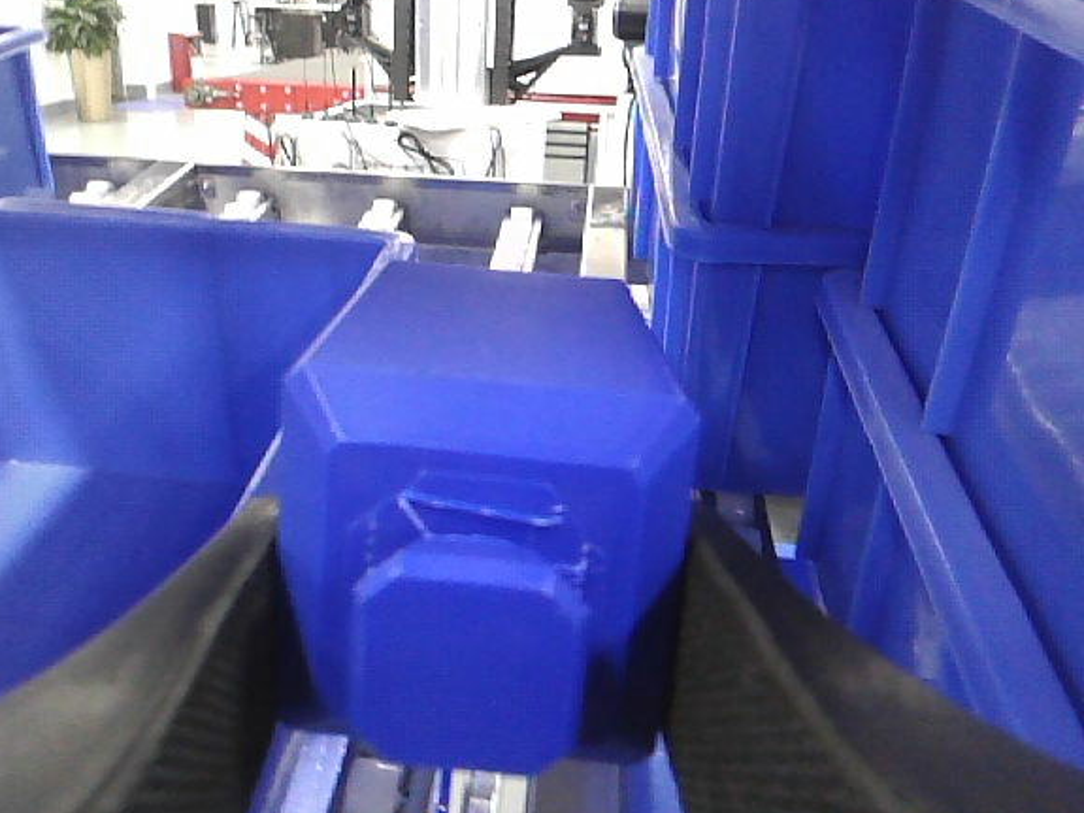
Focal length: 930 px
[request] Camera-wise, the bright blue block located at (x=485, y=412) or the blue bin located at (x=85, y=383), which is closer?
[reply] The bright blue block, it seems.
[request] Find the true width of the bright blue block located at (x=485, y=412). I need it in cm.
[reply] 4.4 cm
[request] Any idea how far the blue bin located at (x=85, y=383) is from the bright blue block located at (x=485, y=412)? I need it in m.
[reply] Just about 0.499 m.
